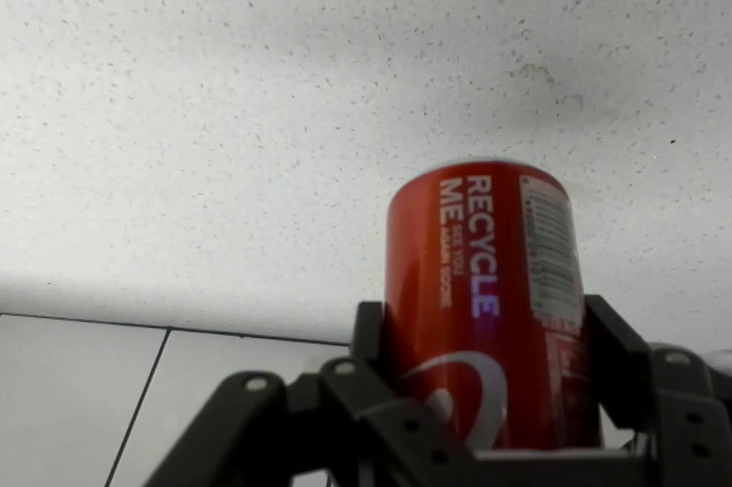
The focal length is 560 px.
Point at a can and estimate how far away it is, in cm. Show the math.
Pixel: (478, 289)
Edges: (384, 317), (582, 299)
Apparent size = √((582 − 384)² + (317 − 299)²) = 199 px
Real size ≈ 5.2 cm
Depth = focal length × real size ÷ apparent size = 560 × 5.2 ÷ 199 = 14.6 cm
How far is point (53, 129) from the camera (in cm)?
40.0
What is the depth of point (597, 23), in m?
0.291
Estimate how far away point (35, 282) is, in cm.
57.9
